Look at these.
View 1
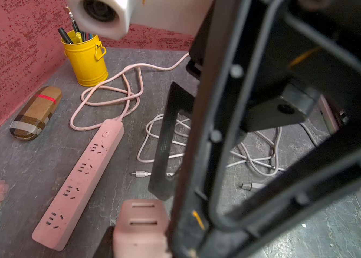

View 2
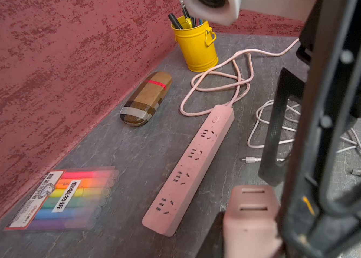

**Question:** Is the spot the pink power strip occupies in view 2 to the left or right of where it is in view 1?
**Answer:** right

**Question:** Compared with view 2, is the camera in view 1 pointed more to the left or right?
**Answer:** right

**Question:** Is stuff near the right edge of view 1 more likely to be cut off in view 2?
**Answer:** yes

